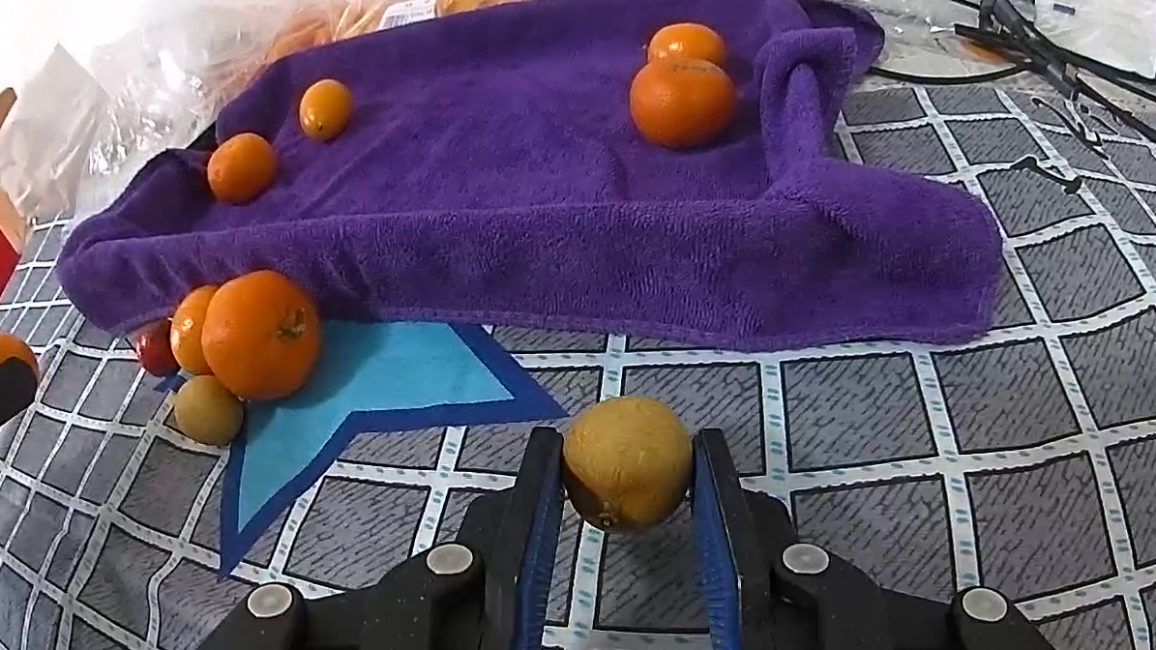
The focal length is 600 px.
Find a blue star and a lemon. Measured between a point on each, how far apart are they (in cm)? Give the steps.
Blue star: at (384, 380), depth ≈ 17.3 cm
Lemon: at (629, 477), depth ≈ 10.1 cm
Gap in the image plane ≈ 7.6 cm
Depth gap = 17.3 − 10.1 = 7.2 cm
Straight-line distance = √(gap in the image plane² + depth gap²) = √(7.6² + 7.2²) = 10.5 cm
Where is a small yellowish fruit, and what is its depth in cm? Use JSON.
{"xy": [205, 407], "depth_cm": 15.5}
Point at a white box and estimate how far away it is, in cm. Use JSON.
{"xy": [1099, 7], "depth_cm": 24.2}
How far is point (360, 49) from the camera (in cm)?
33.2
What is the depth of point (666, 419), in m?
0.110
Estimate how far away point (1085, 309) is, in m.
0.141
